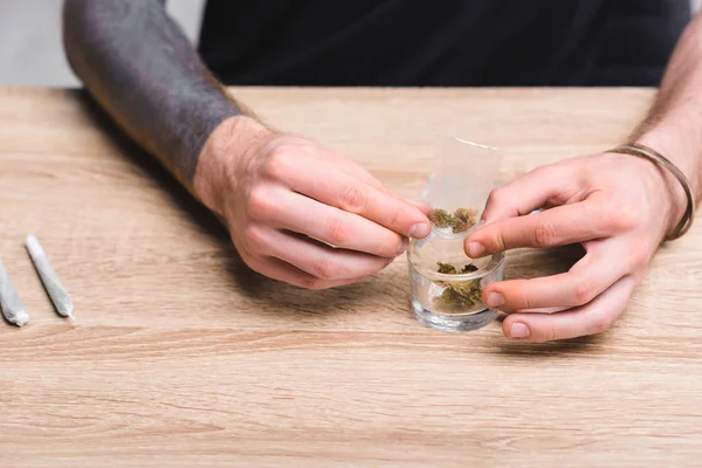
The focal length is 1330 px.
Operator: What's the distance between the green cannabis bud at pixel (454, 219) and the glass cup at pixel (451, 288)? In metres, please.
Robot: The segment joining the green cannabis bud at pixel (454, 219) and the glass cup at pixel (451, 288) has a length of 0.039 m.
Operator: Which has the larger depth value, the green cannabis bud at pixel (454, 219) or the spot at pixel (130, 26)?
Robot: In terms of distance to the camera, between the green cannabis bud at pixel (454, 219) and the spot at pixel (130, 26) the larger belongs to the spot at pixel (130, 26).
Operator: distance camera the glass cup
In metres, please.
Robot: The estimated depth of the glass cup from the camera is 0.746 m.
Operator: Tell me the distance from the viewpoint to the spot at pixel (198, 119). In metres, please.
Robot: The estimated depth of the spot at pixel (198, 119) from the camera is 0.869 m.
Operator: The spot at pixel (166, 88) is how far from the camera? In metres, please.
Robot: From where the picture was taken, the spot at pixel (166, 88) is about 0.908 m away.
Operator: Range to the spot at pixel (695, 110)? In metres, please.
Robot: The spot at pixel (695, 110) sits 0.853 m from the camera.
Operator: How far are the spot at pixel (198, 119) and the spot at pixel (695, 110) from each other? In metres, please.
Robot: The spot at pixel (695, 110) lies at a distance from the spot at pixel (198, 119) of about 0.321 m.
